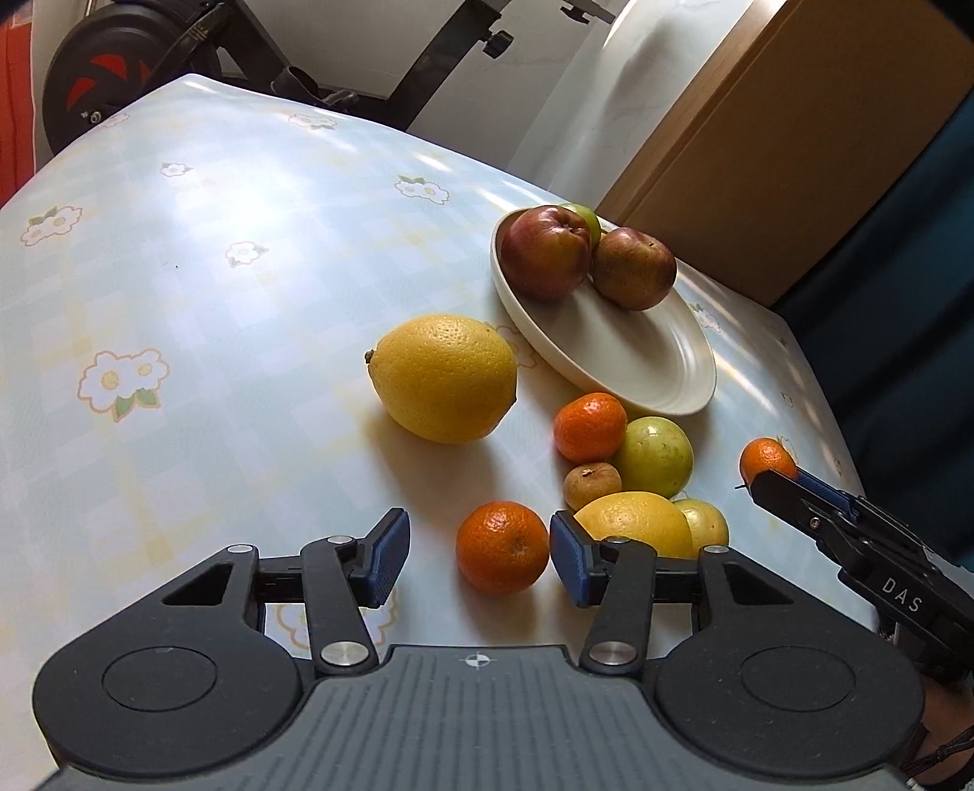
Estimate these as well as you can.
Q: Is the strip of image to the left of the green-yellow fruit at (654, 460) narrower than the strip to its right?
A: No.
Q: Which half of the picture would contain the part of the cream plate at (651, 358), left or right, after a flip that keeps the left and right edges where they are?
A: Right.
